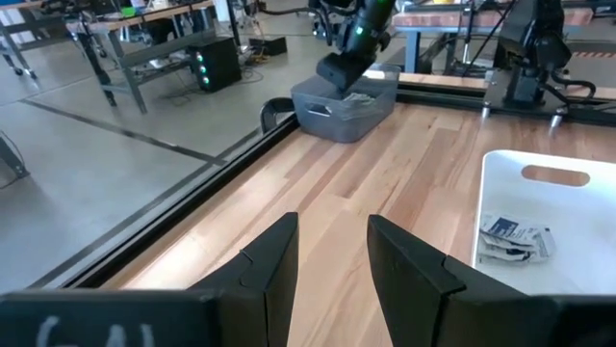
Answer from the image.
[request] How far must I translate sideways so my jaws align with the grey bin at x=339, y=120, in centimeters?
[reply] right by 3.7cm
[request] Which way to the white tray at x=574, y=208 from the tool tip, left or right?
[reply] right
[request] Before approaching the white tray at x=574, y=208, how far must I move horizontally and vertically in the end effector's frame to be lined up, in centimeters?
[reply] right by 26.7cm; down by 8.7cm
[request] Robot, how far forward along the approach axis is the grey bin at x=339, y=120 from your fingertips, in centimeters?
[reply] 42.1cm
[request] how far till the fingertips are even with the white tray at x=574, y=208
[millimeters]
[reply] 198mm
